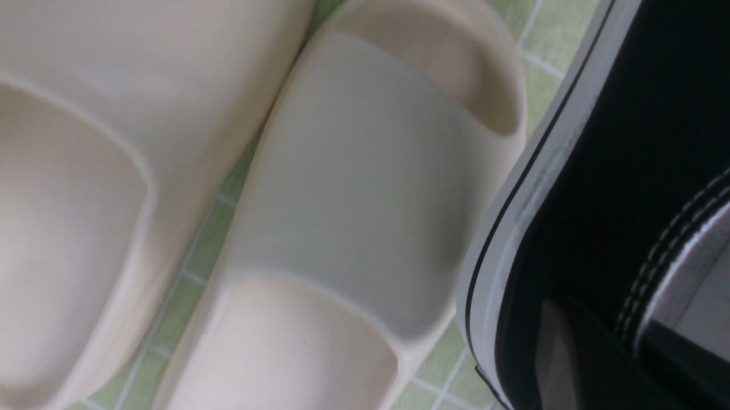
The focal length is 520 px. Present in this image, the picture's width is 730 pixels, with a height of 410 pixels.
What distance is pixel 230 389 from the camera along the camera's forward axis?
24.2 cm

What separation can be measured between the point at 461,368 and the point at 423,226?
11.6 centimetres

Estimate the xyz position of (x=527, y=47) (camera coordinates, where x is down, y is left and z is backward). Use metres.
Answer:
(-0.077, -0.077, -0.245)

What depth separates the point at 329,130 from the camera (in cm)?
18.2

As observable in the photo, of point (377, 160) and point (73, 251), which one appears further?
point (73, 251)

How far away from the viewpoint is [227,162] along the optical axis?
21.0 cm

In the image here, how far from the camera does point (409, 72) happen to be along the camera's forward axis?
0.644ft

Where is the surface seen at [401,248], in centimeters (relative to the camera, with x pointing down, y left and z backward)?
(1.4, -1.3, -18.2)

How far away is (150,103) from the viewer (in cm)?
17.1

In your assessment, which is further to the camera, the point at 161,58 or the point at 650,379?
the point at 161,58

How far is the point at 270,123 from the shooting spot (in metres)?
0.198

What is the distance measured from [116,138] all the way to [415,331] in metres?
0.121

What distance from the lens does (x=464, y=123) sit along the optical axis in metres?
0.201

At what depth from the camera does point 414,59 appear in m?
0.214

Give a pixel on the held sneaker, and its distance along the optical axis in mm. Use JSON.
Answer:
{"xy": [585, 220], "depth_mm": 111}

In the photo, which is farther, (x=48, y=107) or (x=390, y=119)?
(x=48, y=107)

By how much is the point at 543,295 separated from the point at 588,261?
0.012 meters
